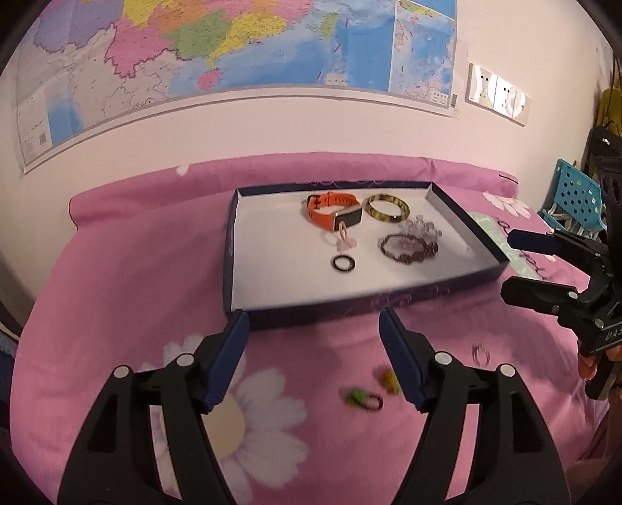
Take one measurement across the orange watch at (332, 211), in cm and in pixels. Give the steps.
Actual size ≈ 6.4 cm
Edges: (307, 211), (362, 211)
Size in pixels = 362 − 307 = 55 px
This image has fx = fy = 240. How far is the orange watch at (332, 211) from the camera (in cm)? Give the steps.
Depth = focal length × actual size ÷ size in pixels = 240 × 6.4 ÷ 55 = 27.9 cm
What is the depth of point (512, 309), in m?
0.193
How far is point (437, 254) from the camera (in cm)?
25.6
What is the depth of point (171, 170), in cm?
31.8
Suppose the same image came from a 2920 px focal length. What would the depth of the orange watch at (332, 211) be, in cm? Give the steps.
Depth = focal length × actual size ÷ size in pixels = 2920 × 6.4 ÷ 55 = 339.8 cm
